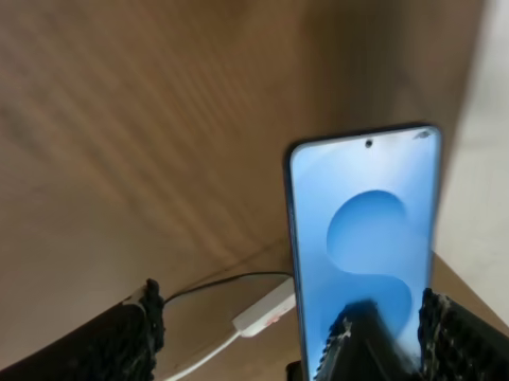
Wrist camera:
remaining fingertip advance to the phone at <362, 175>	7.2 centimeters.
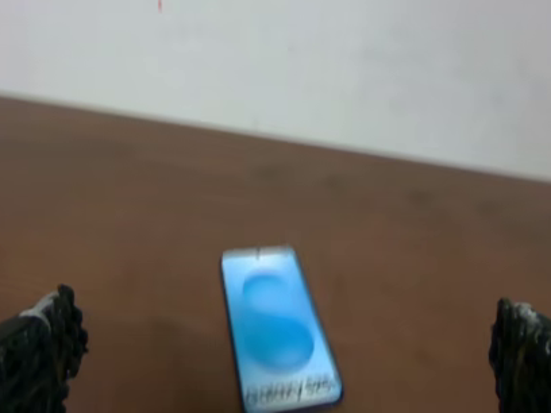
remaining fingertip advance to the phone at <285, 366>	16.1 centimeters.
